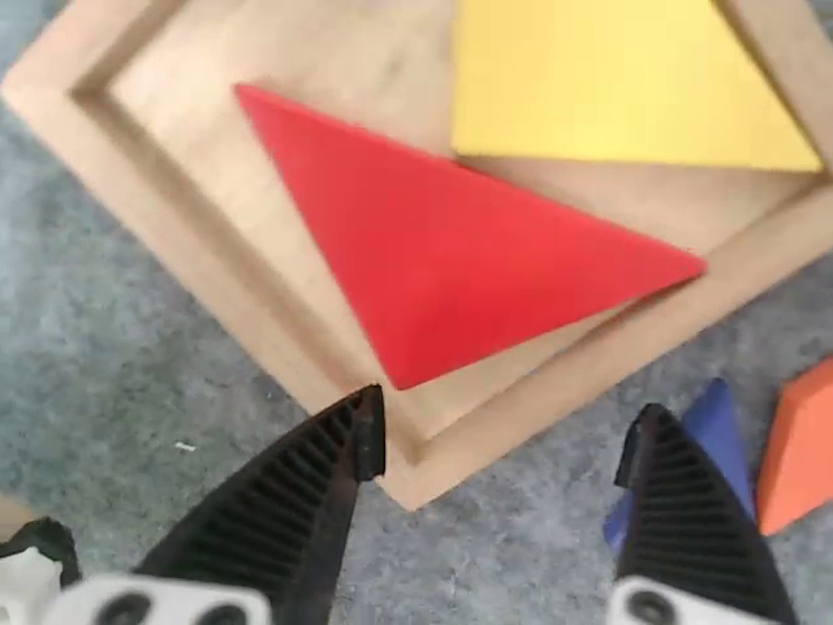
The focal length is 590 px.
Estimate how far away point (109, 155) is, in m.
0.11
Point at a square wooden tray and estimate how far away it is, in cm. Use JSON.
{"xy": [117, 145], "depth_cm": 11.4}
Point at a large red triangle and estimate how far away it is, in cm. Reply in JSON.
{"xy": [444, 248], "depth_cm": 11.6}
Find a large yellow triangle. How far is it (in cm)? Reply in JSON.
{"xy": [612, 78], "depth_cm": 10.6}
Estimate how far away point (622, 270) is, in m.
0.12
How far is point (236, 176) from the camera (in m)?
0.12
